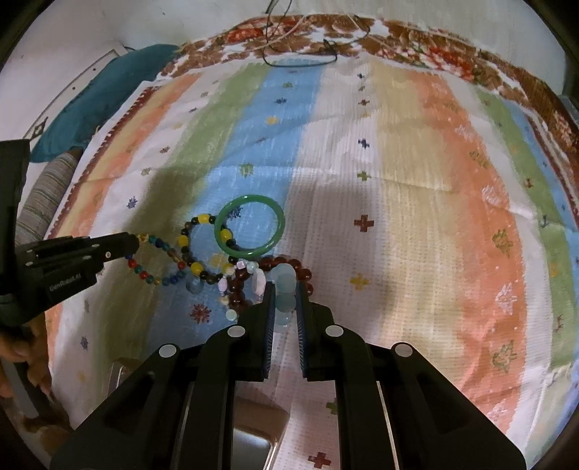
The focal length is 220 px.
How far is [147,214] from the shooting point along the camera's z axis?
0.27 meters

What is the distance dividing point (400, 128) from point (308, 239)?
0.22m

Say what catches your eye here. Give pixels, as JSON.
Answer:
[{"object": "multicolored bracelet", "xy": [159, 260]}]

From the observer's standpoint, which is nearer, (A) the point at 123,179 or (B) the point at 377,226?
(B) the point at 377,226

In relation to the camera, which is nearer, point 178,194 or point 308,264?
point 308,264

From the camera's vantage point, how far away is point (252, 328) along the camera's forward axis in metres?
0.08

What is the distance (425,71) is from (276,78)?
14.80 inches

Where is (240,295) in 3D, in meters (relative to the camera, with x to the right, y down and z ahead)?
(-0.046, 0.056, 0.201)

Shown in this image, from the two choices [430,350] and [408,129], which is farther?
[408,129]

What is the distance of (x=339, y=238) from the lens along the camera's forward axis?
210mm

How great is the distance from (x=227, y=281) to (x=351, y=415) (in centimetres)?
18.0

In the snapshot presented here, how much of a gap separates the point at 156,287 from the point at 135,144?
35.2 centimetres

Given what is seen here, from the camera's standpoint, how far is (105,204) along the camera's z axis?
0.30 m

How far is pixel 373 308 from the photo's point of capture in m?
0.18

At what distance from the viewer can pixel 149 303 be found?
20.7cm

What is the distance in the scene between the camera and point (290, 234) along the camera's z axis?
0.22 metres

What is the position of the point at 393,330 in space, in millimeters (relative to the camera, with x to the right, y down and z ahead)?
(90, 81, 165)

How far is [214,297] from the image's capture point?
205 millimetres
